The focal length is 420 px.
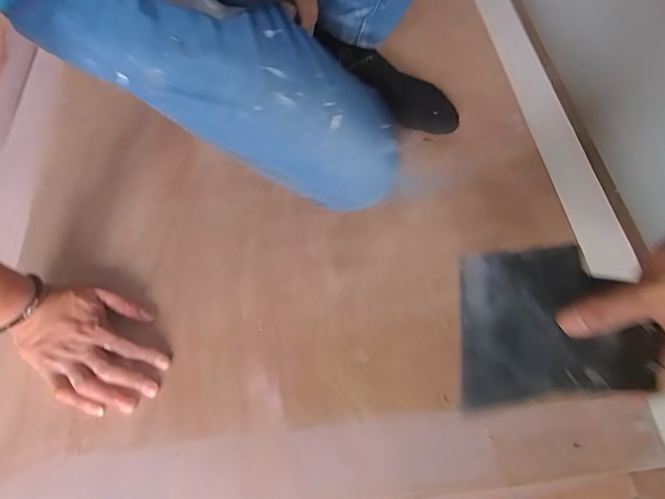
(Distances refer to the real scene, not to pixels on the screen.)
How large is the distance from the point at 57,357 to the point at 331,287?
0.30m

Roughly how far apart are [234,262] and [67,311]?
18.5 centimetres

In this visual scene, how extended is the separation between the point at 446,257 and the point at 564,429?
8.66 inches

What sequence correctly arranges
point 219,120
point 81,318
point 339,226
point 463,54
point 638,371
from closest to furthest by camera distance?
point 638,371 < point 219,120 < point 81,318 < point 339,226 < point 463,54

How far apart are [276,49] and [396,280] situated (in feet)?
0.93

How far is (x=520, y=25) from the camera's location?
24.22 inches

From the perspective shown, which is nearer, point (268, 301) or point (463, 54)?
point (268, 301)

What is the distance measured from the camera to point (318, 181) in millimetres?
429

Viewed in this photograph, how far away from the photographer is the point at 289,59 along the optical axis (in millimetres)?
406

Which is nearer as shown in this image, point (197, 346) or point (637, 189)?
point (197, 346)

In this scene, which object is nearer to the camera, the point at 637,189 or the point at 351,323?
the point at 351,323

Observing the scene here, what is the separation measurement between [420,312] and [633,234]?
240 mm

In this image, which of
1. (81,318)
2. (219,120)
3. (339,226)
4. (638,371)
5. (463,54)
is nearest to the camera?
(638,371)

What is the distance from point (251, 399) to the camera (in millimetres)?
452

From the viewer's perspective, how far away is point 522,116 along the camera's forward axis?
0.63m

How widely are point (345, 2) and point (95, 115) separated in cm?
40.7

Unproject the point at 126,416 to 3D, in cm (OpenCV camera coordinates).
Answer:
(-21.5, 17.5, 44.3)

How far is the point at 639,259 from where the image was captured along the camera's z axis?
42.9 centimetres

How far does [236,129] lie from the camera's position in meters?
0.42

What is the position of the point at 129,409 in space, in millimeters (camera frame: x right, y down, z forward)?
(-212, 167, 442)

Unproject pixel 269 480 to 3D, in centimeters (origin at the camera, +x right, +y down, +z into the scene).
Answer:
(-6.2, 22.9, 41.5)

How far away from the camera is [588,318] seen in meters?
0.27

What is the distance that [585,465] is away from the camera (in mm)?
403
